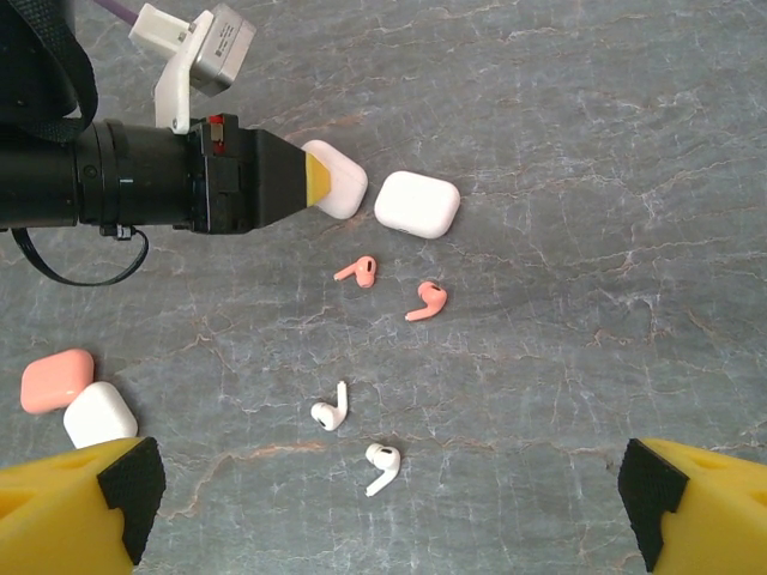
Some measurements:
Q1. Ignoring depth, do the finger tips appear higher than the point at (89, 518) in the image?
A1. yes

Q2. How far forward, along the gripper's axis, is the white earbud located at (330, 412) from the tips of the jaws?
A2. 169 mm

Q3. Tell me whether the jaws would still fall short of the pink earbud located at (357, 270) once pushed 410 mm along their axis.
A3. no

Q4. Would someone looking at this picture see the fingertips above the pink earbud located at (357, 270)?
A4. no

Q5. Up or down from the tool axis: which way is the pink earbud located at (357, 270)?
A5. down

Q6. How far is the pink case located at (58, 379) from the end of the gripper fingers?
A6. 379 mm

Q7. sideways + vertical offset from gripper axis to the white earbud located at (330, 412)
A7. 38 mm left; 137 mm down

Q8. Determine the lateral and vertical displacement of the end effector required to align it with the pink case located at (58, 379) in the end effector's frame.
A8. 260 mm left; 155 mm down

